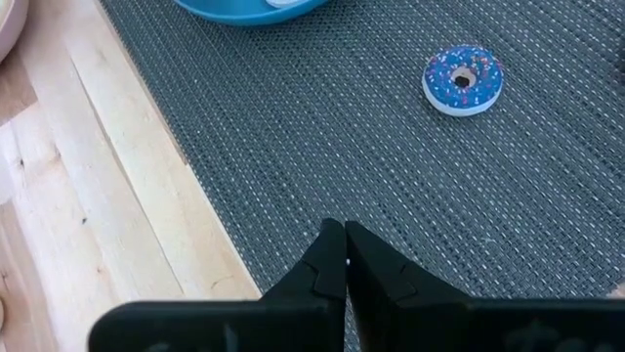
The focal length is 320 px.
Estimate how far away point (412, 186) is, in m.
0.210
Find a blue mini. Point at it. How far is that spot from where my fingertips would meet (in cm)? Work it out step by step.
Where the fingertips would meet: pixel (346, 235), depth ≈ 10.9 cm
Blue mini: pixel (463, 73), depth ≈ 21.1 cm
Ahead = object depth - fingertip depth = 21.1 - 10.9 = 10.2 cm
Right of the fingertips ≈ 8.8 cm
Down from the fingertips ≈ -9.0 cm
Total distance = sqrt(ahead^2 + right^2 + down^2) = sqrt(10.2^2 + 8.8^2 + (-9.0)^2) = 16.2 cm
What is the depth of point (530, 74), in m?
0.216
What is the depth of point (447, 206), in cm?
20.3
